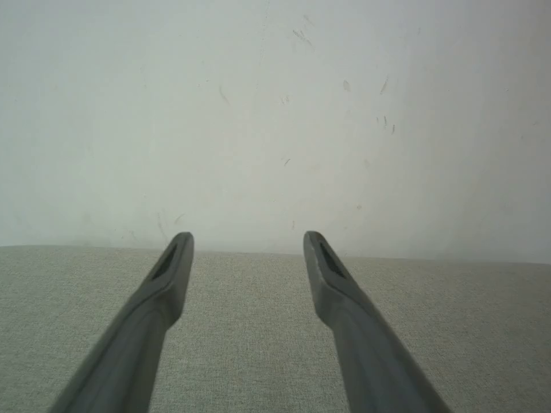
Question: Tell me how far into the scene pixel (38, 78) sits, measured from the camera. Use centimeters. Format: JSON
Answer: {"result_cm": 42.2}

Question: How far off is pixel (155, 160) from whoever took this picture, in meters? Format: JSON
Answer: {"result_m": 0.496}

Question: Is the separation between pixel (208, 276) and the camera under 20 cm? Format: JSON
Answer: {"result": false}

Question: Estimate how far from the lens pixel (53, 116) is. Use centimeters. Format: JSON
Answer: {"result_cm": 44.8}

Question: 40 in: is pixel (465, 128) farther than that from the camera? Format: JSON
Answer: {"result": false}

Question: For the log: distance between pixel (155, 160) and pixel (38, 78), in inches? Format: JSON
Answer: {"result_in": 8.8}

